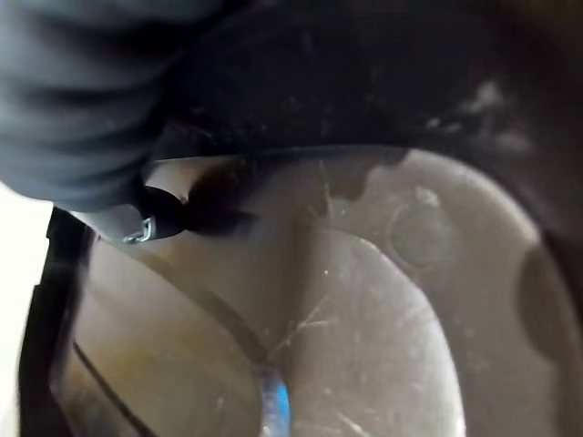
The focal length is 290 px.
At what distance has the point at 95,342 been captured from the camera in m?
0.155

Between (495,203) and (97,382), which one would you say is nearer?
(495,203)

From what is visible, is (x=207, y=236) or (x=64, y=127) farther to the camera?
(x=207, y=236)

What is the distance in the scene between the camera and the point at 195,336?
0.397ft

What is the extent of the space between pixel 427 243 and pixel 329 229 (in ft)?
0.098

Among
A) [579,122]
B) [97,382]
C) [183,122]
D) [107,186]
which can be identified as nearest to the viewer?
[579,122]

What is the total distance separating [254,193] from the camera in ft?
0.364

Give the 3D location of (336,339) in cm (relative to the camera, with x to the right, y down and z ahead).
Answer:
(1.9, 3.4, 9.2)

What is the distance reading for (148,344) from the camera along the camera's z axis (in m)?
0.134

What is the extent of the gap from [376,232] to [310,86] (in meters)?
0.049

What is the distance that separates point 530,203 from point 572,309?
1.06 inches

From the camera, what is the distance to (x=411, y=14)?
0.067 meters

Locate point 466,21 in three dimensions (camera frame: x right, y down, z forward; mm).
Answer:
(42, -47, 64)

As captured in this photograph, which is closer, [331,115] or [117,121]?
[117,121]

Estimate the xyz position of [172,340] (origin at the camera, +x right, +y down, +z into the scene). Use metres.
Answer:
(-0.046, 0.047, 0.127)

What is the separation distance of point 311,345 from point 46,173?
0.091 metres

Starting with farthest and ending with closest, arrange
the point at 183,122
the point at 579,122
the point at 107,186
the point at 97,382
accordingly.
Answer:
the point at 97,382 > the point at 183,122 > the point at 107,186 > the point at 579,122

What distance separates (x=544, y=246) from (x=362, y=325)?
51 mm

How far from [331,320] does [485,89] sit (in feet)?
0.250

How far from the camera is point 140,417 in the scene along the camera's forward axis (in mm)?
130

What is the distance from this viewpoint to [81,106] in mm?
62

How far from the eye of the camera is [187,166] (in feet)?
0.421

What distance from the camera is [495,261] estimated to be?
7.7cm
